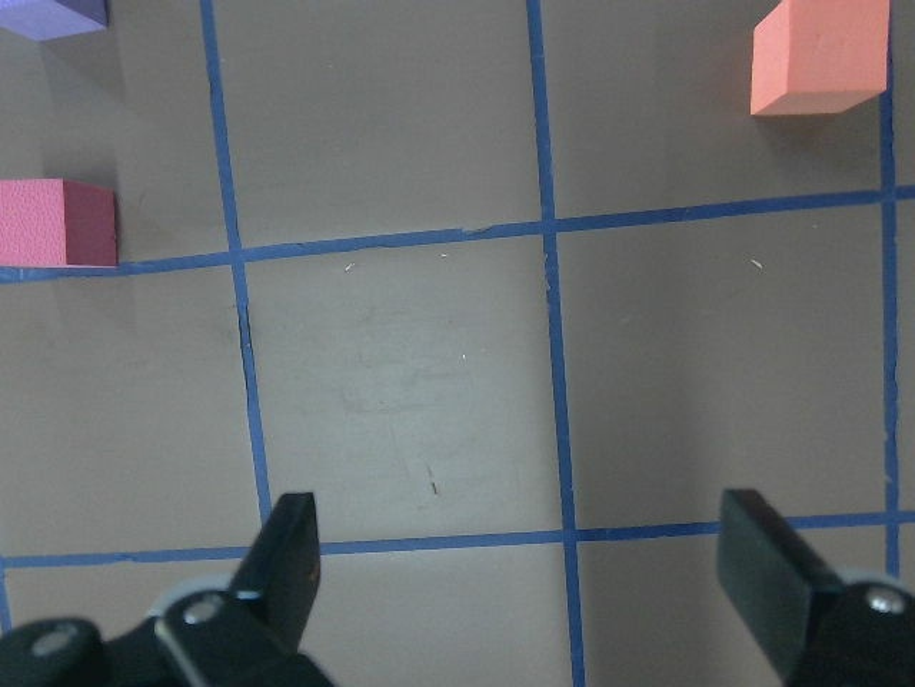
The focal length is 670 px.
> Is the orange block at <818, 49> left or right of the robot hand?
It's right for the orange block at <818, 49>.
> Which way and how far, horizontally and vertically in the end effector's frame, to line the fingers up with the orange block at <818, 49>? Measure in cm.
You'd move 19.6 cm right and 16.2 cm up.
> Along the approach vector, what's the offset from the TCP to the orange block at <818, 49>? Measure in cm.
29.3 cm ahead.
